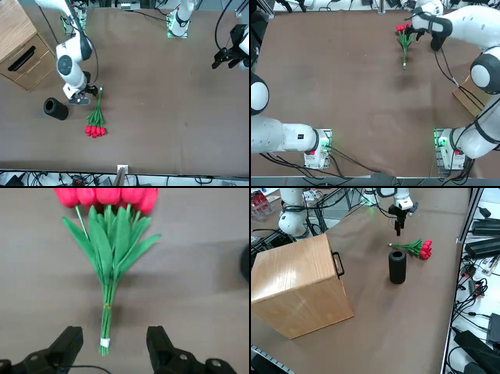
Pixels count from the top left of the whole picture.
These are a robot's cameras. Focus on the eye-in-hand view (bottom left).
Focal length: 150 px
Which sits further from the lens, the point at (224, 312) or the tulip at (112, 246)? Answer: The point at (224, 312)
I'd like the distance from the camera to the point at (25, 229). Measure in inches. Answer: About 11.6 in
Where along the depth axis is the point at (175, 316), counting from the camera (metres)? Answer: About 0.311 m
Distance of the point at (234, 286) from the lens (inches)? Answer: About 11.7 in
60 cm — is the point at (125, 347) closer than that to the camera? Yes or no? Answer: Yes
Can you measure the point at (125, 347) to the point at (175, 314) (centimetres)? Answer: About 12.8 cm
